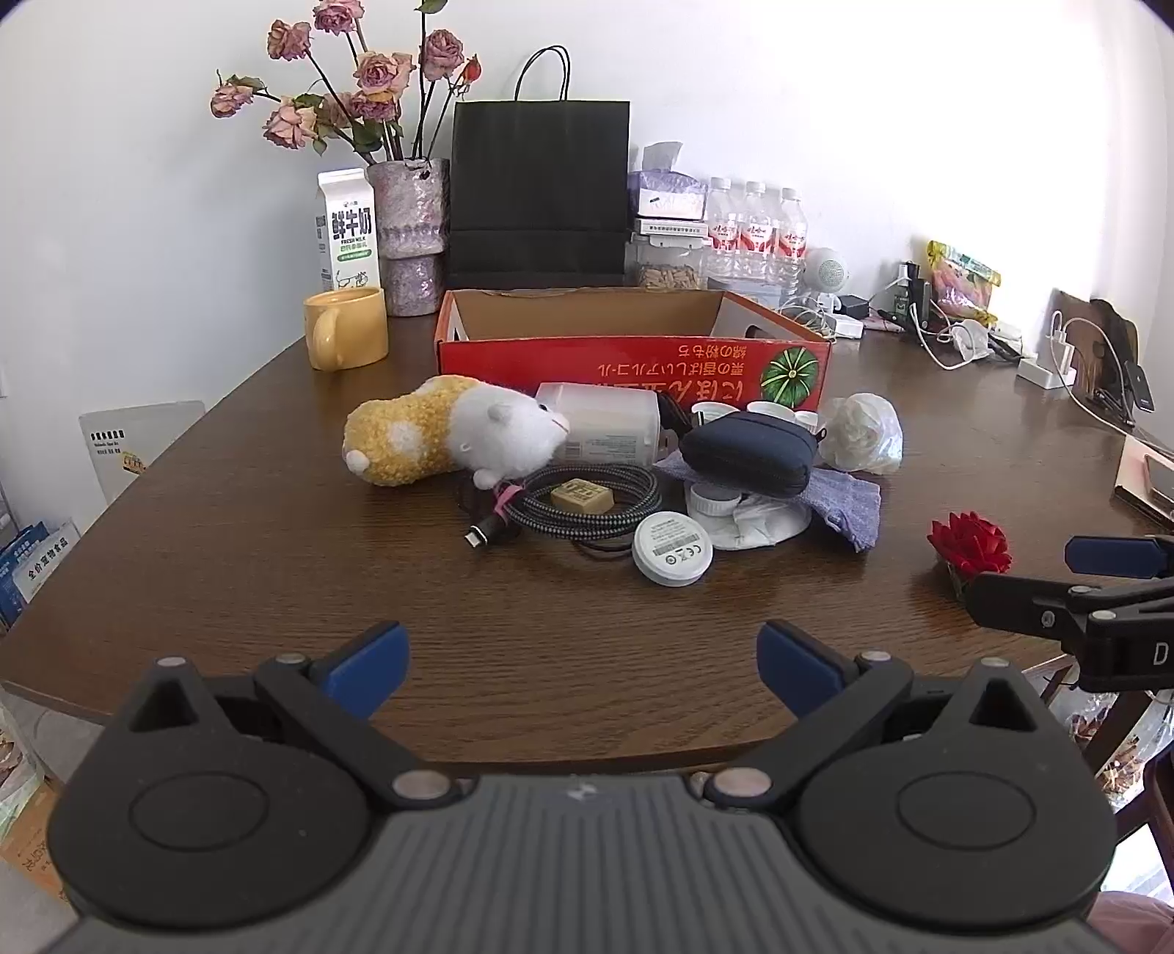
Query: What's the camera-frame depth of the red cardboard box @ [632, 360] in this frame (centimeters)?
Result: 40.2 cm, roughly.
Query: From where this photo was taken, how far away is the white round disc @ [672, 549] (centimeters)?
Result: The depth is 26.7 cm.
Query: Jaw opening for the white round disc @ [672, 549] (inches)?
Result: 1.6 in, roughly.
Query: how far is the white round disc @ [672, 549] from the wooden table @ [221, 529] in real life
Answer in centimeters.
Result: Approximately 27.1 cm.
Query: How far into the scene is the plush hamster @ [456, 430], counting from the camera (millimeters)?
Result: The plush hamster @ [456, 430] sits about 305 mm away.
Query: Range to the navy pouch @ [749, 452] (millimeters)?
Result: Roughly 269 mm from the viewpoint.
